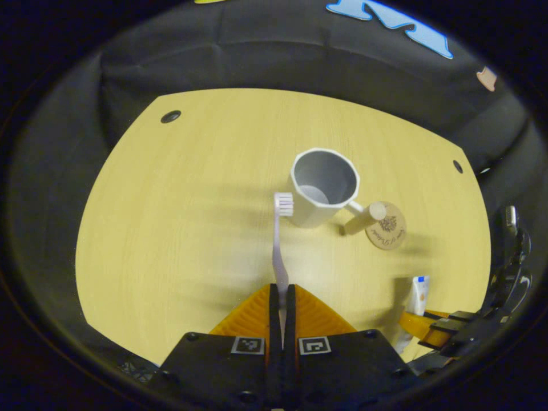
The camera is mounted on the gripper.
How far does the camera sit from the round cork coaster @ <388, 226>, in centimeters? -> Roughly 27.4 cm.
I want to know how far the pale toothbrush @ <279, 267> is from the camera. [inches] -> Roughly 5.3 in.
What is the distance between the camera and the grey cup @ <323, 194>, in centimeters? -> The grey cup @ <323, 194> sits about 27.6 cm away.
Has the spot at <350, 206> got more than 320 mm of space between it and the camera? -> No.
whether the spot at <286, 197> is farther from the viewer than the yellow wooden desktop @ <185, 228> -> No.
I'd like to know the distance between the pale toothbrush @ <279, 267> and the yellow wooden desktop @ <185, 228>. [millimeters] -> It comes to 188 mm.
